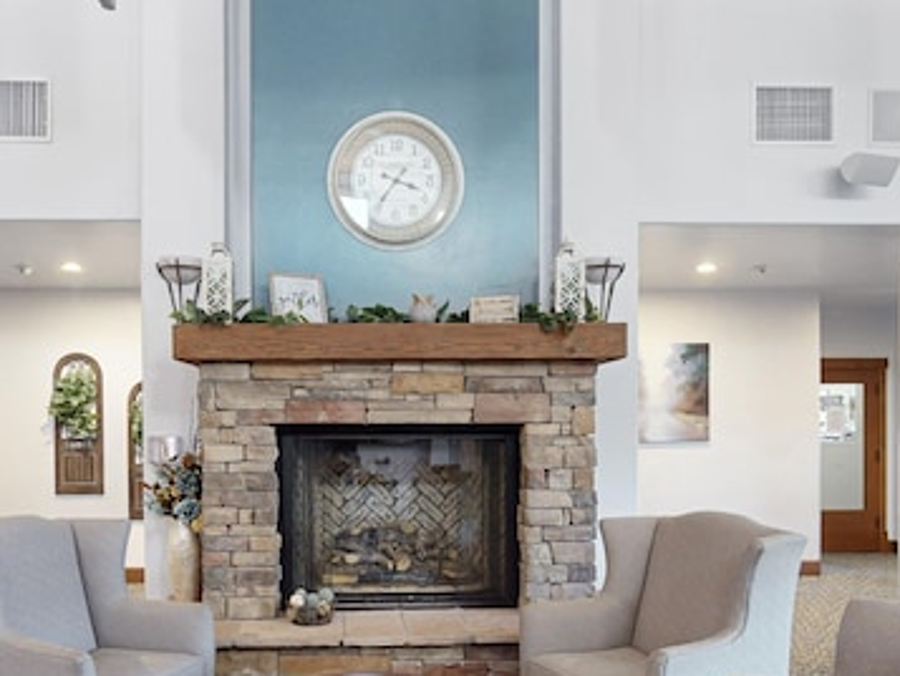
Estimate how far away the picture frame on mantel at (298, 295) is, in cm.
392.8
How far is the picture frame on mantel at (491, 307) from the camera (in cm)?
384.8
